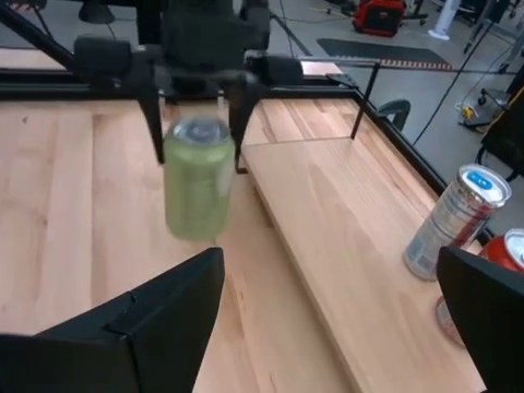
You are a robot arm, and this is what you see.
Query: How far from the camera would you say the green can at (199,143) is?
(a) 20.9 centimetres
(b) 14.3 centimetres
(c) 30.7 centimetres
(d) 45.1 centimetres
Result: (c)
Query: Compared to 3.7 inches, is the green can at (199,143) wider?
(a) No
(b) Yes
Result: (a)
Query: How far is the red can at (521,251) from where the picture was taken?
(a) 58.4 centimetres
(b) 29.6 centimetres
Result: (b)
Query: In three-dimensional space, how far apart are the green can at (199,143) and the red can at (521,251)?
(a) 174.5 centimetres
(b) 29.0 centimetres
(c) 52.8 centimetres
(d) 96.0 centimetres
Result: (b)
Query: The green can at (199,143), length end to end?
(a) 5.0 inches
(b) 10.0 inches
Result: (a)
